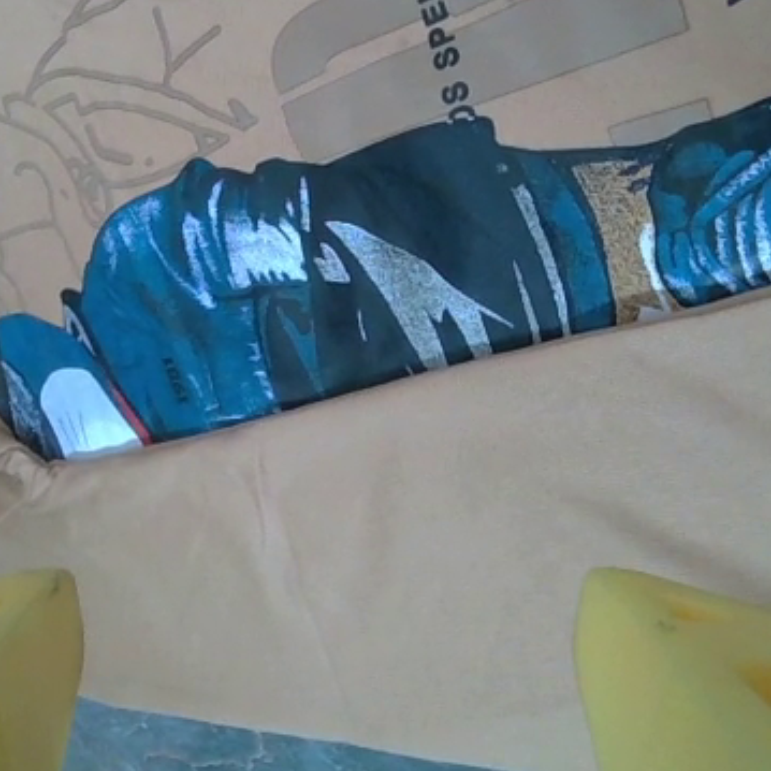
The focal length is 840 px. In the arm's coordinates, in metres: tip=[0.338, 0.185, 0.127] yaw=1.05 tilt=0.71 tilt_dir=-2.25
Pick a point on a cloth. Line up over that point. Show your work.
Cloth: at (179, 117)
Going straight down, the gripper lands at: (670, 322)
Gap right in the image ≈ -0.141 m
Gap up in the image ≈ 0.030 m
Image right, in the arm's axes = (cos(yaw), sin(yaw)) = (cos(1.05), sin(1.05)) = (0.498, 0.867)
Image up, in the arm's axes = (-sin(yaw), cos(yaw)) = (-0.867, 0.498)
Move = gap right · image right + gap up · image up = -0.141 · (0.498, 0.867) + 0.030 · (-0.867, 0.498) = (-0.096, -0.107) m
New position = tip + move = (0.338, 0.185) + (-0.096, -0.107) = (0.242, 0.078) m
Length of the move = √((-0.096)² + (-0.107)²) = 0.144 m
Lined up to begin with (within 0.02 m)? 0.144 ≥ 0.02, so no
